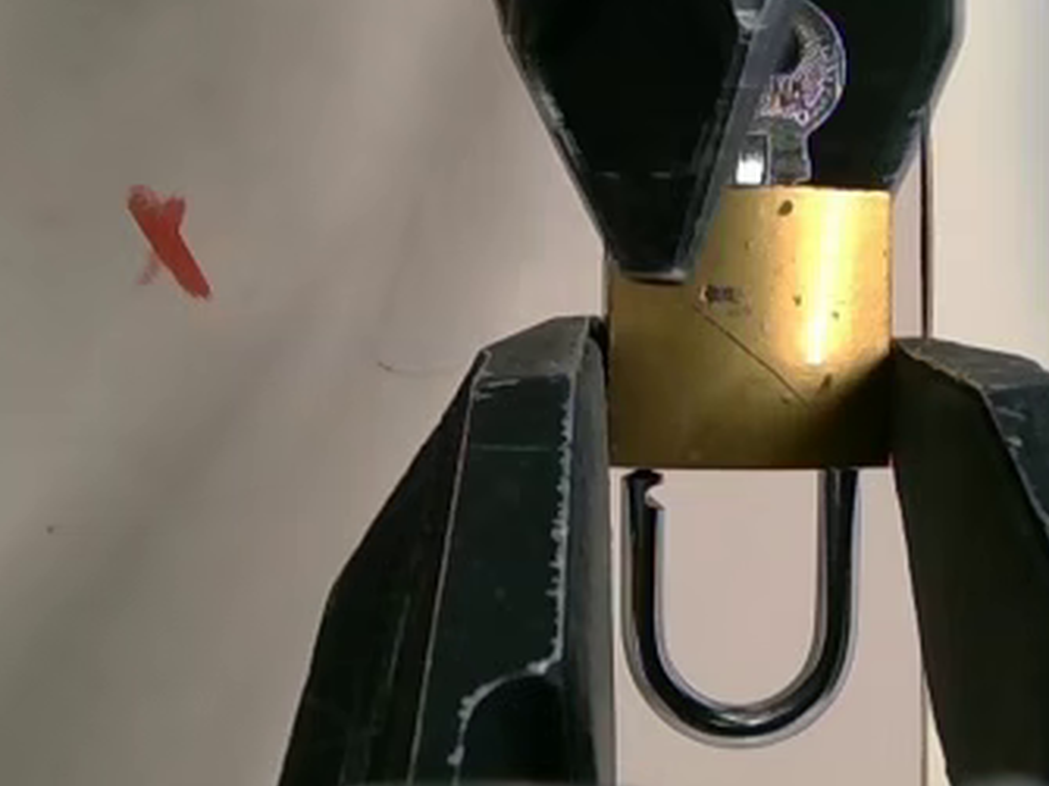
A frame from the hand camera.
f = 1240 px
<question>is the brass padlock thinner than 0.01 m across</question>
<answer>nope</answer>
